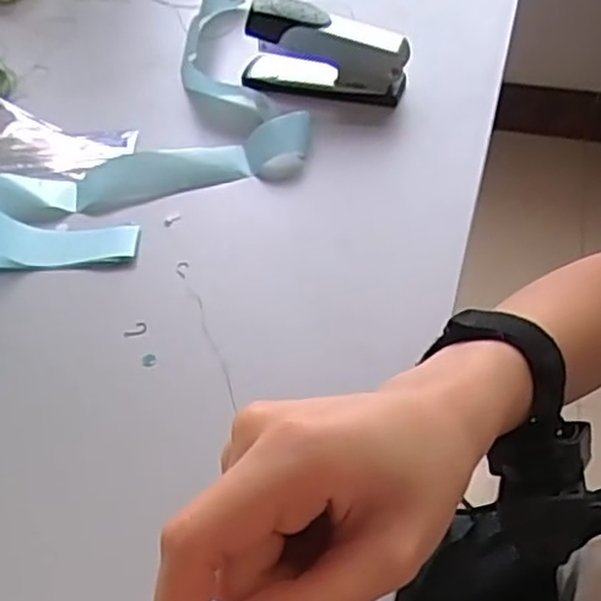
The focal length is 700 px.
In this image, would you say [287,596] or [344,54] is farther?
[344,54]

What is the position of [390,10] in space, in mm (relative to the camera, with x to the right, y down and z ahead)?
(94, -293, 775)

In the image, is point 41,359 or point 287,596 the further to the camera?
point 41,359

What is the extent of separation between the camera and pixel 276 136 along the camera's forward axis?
1.633ft

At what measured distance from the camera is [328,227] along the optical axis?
1.497 ft

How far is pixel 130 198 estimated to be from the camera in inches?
18.78

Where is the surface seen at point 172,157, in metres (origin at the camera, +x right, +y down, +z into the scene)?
(-0.085, -0.092, 0.489)

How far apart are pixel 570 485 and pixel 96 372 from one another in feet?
0.843

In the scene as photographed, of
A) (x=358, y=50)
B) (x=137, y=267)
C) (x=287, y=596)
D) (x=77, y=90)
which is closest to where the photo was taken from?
(x=287, y=596)

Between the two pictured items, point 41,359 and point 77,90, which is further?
point 77,90

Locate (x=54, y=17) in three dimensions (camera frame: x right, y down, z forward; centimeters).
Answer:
(-21.6, -24.3, 66.4)

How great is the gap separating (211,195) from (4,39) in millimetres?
280

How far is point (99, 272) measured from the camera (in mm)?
430

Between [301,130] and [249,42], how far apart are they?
0.097 m

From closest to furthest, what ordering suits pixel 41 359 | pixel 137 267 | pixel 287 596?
1. pixel 287 596
2. pixel 41 359
3. pixel 137 267

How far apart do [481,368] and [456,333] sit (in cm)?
3.7

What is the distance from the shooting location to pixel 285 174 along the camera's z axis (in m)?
0.494

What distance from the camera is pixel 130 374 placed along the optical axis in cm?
39.7

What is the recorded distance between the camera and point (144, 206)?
47.3cm

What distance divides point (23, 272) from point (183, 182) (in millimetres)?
121

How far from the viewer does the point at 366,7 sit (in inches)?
29.95

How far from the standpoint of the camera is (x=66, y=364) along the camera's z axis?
1.277ft

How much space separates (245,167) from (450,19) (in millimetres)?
425
